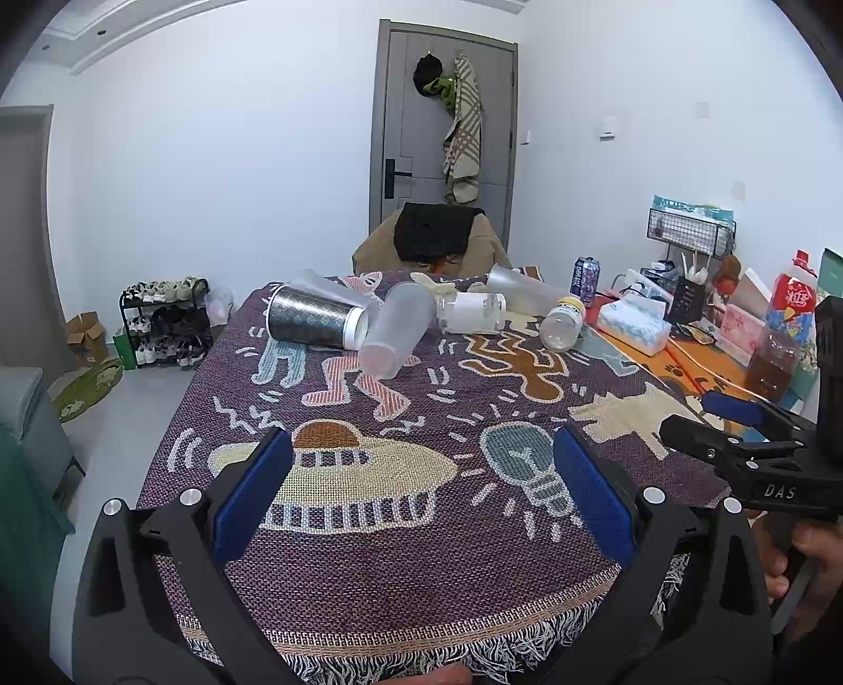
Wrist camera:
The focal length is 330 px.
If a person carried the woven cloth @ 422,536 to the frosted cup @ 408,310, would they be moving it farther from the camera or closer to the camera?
Farther.
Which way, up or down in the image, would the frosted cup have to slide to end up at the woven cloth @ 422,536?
Down.
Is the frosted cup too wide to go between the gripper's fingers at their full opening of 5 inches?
No.
